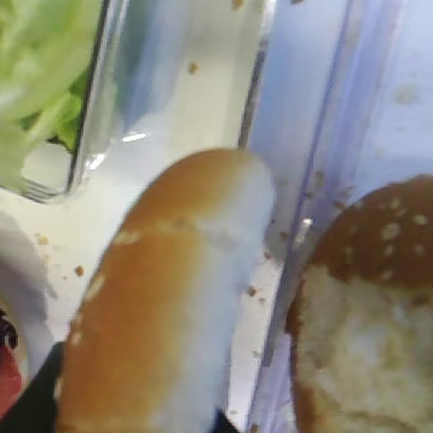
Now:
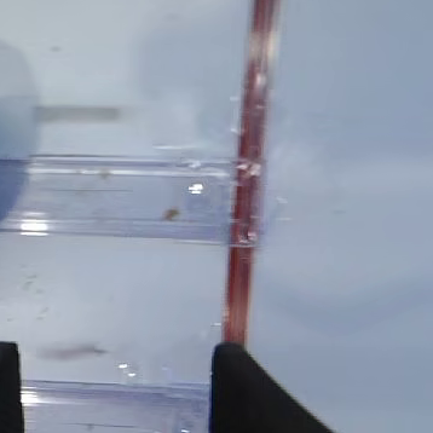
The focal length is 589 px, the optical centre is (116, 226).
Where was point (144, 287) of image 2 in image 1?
out of view
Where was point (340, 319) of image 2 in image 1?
out of view
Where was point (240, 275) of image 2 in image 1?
out of view
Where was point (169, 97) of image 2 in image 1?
out of view
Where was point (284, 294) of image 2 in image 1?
out of view
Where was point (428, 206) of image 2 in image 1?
out of view
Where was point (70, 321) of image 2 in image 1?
out of view
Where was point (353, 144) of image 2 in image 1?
out of view
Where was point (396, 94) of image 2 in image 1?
out of view
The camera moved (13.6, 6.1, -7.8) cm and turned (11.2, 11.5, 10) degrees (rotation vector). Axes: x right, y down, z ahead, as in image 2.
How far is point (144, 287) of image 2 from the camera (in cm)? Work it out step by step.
Same point in image 1: out of view, so can't triangulate
Depth ≈ 27.0 cm
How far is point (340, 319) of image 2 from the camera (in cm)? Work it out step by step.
Same point in image 1: out of view, so can't triangulate
Depth ≈ 26.2 cm
